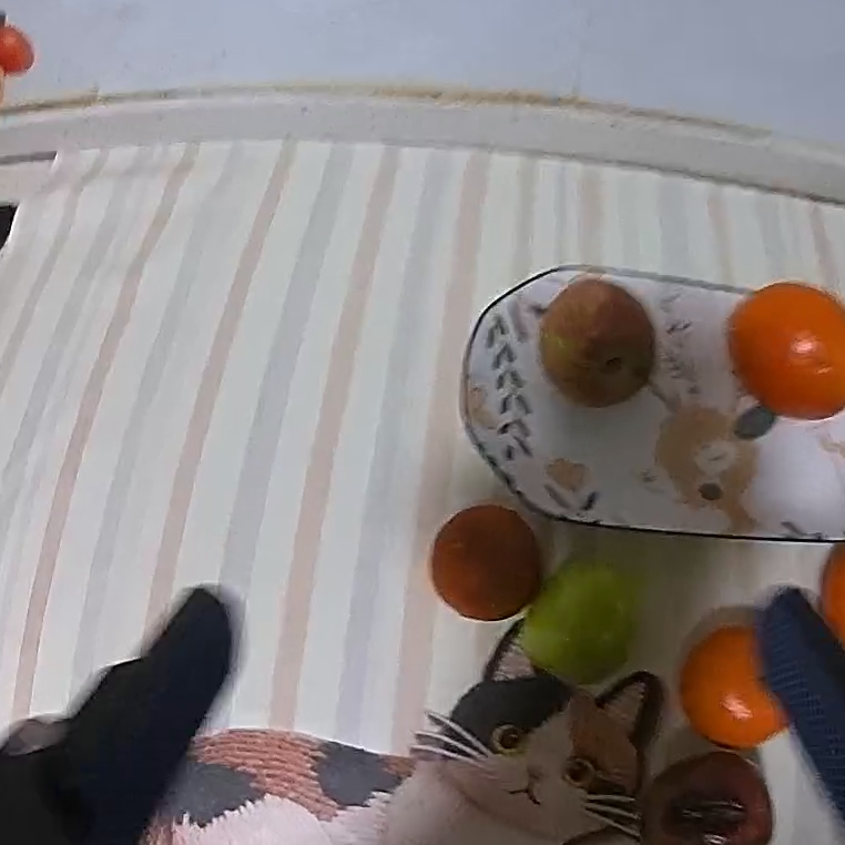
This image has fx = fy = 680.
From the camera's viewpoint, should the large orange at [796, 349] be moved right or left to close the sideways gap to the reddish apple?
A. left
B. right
A
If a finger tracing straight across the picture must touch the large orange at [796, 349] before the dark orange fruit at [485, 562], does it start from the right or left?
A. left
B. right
B
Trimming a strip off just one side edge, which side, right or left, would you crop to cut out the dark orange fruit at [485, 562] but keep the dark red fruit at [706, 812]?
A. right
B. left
B
